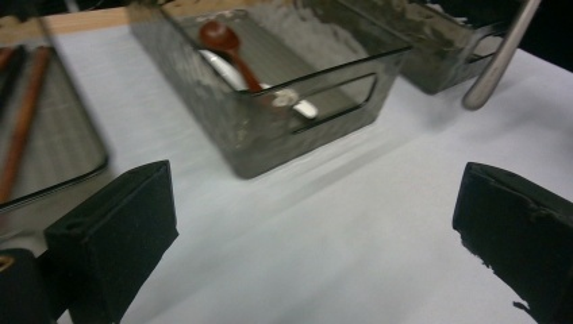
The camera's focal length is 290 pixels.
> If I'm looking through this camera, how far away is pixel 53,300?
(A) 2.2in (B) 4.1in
(A)
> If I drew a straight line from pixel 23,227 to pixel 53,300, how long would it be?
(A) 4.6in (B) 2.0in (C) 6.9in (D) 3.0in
(D)
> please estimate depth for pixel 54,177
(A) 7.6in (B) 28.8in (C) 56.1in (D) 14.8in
(A)
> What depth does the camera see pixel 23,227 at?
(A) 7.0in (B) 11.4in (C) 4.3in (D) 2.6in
(C)
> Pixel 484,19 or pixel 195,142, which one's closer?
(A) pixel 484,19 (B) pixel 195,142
(B)
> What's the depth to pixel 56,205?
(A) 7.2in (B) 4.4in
(B)
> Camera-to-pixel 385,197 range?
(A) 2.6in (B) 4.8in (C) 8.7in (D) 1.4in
(C)
